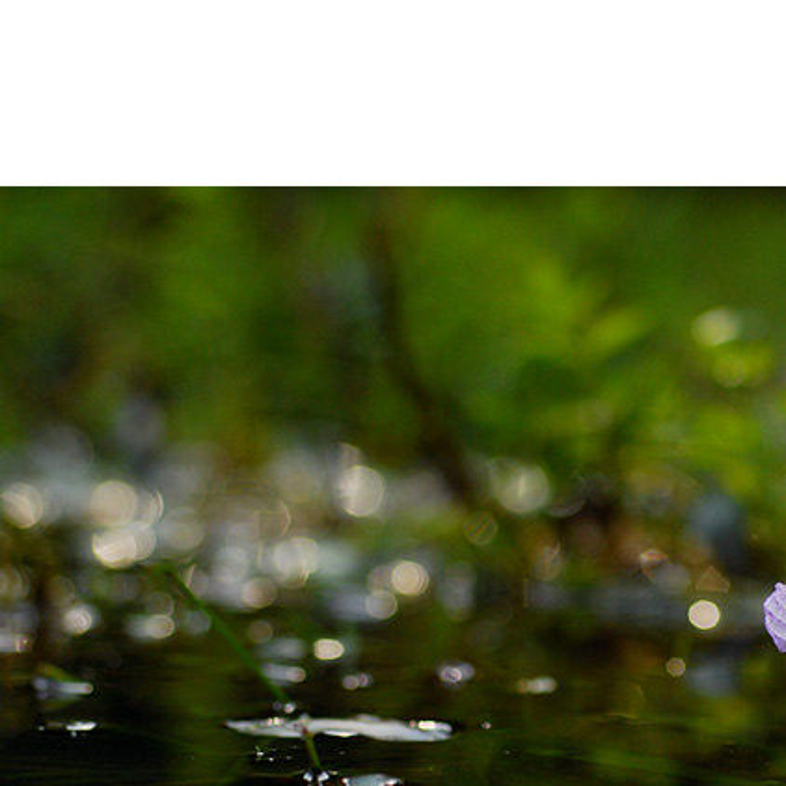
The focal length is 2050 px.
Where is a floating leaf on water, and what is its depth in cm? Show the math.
Position in the image: (345, 729)
Endpoints: (226, 725), (451, 731)
Apparent span = sqrt((451 - 226)^2 + (731 - 725)^2) = 225 px
Real span ≈ 4.2 cm
Depth = focal length * real span / apparent span = 2050 * 4.2 / 225 = 38.3 cm
